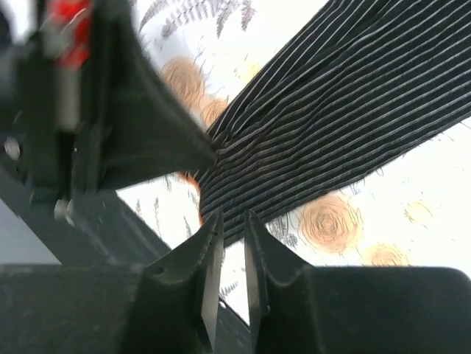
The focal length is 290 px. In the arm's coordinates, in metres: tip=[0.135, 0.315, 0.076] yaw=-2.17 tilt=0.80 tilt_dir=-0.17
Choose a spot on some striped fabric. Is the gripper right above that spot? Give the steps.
Striped fabric: pixel (372, 79)
Where the gripper would land: (265, 196)
Offset right in the image ≈ 0.062 m
Offset up in the image ≈ 0.075 m
Image right, in the arm's axes = (cos(yaw), sin(yaw)) = (cos(-2.17), sin(-2.17)) = (-0.564, -0.826)
Image up, in the arm's axes = (-sin(yaw), cos(yaw)) = (0.826, -0.564)
Move = offset right × image right + offset up × image up = 0.062 × (-0.564, -0.826) + 0.075 × (0.826, -0.564) = (0.027, -0.094) m
Target = tip + move = (0.135, 0.315) + (0.027, -0.094) = (0.162, 0.221) m
Distance to move = √(0.027² + (-0.094)²) = 0.098 m
Lined up (within 0.02 m)? 0.098 ≥ 0.02, so no
